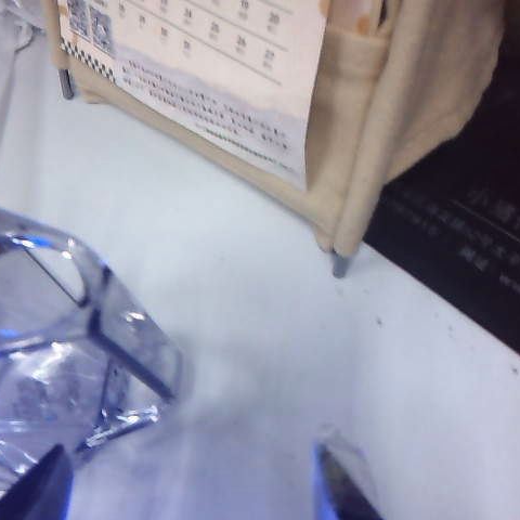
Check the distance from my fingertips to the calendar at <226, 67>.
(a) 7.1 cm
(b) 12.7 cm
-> b
